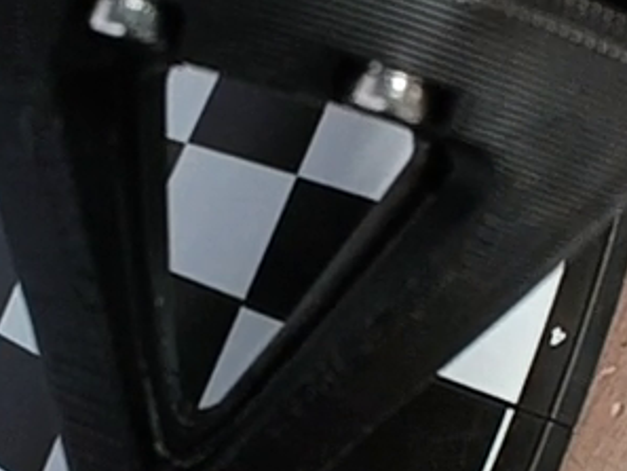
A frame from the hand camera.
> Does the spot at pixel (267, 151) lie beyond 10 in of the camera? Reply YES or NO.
NO
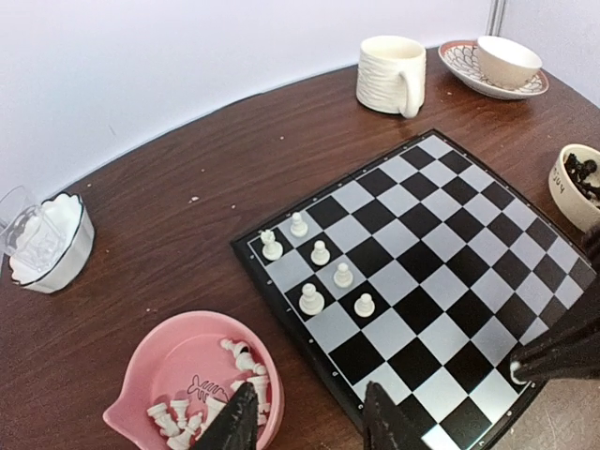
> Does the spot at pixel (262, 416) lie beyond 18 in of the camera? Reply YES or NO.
NO
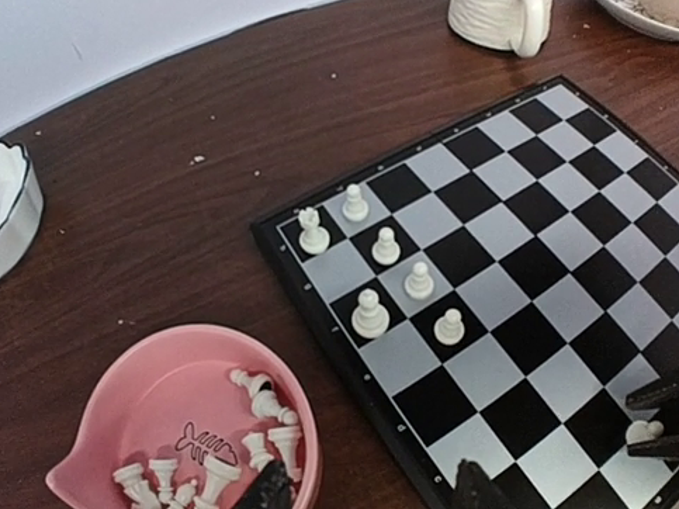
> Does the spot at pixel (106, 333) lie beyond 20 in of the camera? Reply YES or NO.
NO
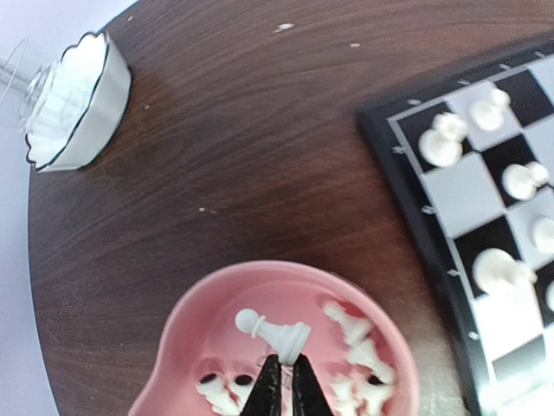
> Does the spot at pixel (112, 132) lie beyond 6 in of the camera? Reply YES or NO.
YES
